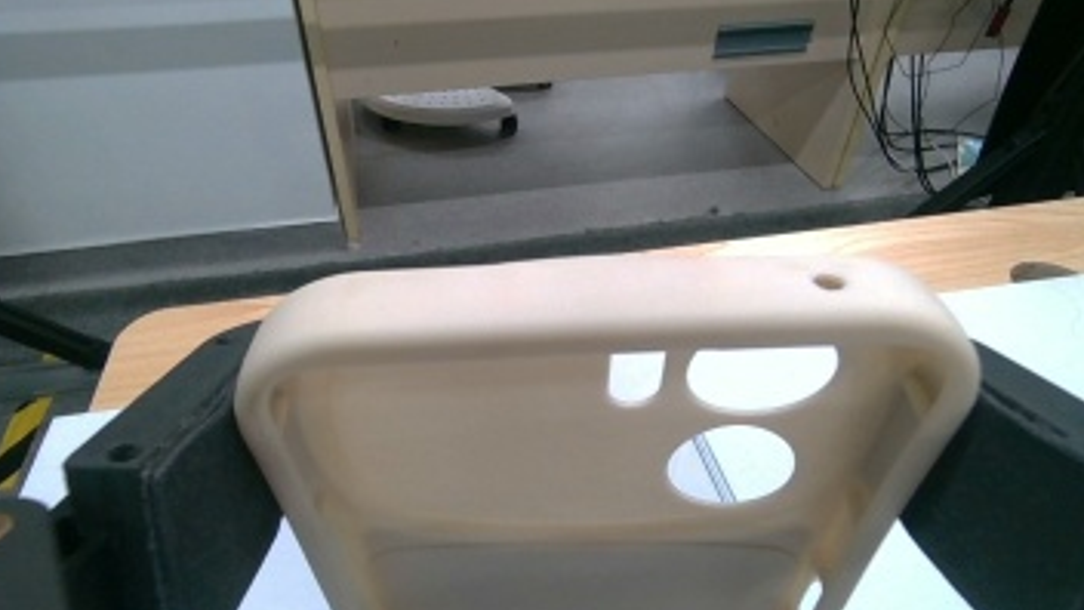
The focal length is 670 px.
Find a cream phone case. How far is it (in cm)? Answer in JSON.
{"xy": [598, 389], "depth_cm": 7.5}
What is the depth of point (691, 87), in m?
2.119
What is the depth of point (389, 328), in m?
0.065
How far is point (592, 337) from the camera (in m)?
0.063
